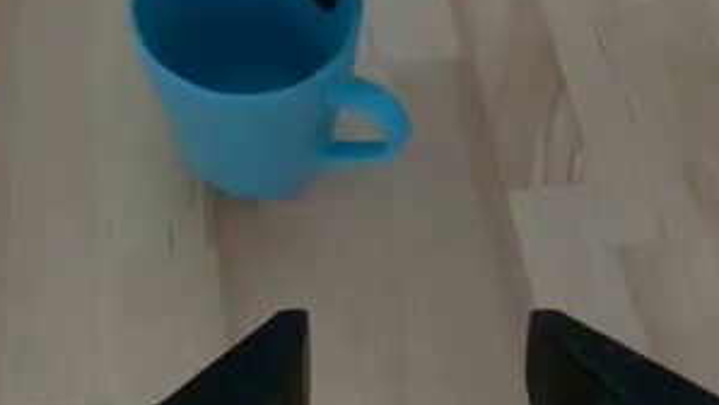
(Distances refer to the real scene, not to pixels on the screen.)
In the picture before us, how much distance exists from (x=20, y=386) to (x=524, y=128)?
262 millimetres

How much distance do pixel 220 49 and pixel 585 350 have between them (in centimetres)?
28.0

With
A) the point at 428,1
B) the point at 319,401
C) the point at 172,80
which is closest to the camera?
the point at 172,80

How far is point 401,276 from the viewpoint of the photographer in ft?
1.170

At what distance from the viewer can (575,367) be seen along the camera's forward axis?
0.285 ft

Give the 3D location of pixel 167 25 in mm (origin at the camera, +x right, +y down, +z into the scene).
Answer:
(-75, -69, 308)

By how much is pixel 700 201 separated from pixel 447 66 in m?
0.144

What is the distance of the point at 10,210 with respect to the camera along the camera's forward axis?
1.172 feet

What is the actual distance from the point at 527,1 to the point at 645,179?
0.120 metres

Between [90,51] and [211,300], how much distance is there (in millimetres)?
149

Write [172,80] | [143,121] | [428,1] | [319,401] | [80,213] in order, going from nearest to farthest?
1. [172,80]
2. [319,401]
3. [80,213]
4. [143,121]
5. [428,1]

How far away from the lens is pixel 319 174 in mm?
375

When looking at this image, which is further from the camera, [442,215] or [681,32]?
[681,32]

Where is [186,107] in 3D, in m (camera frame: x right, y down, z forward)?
(-0.063, -0.035, 0.288)

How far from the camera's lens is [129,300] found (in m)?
0.342

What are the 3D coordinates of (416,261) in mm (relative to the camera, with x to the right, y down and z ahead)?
(26, 27, 360)

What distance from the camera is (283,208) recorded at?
36.7 centimetres

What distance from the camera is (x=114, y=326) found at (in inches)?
13.27

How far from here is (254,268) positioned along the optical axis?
353 millimetres

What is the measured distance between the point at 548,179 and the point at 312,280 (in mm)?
127

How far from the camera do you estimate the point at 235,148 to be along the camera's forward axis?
31.0 centimetres

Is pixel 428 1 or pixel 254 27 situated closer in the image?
pixel 254 27
